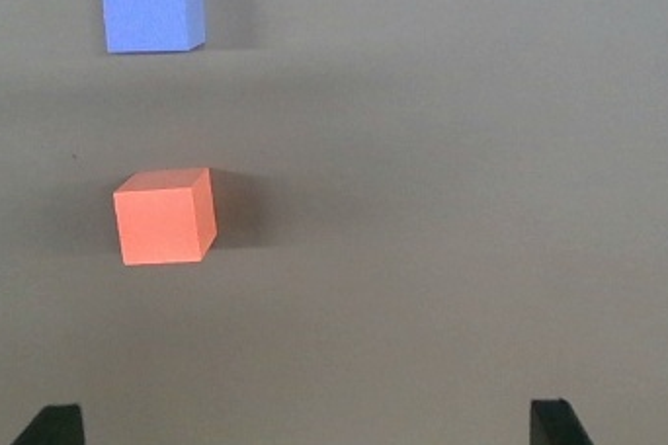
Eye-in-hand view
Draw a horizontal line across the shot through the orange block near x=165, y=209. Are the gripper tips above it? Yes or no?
No.

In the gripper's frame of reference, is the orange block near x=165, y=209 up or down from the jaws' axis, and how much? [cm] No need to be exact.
Down 4 centimetres.

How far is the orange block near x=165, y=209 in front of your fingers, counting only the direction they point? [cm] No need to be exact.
42 centimetres.

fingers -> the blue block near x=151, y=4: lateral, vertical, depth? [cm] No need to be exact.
Left 13 centimetres / up 11 centimetres / forward 39 centimetres.

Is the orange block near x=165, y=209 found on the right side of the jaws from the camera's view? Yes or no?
No.

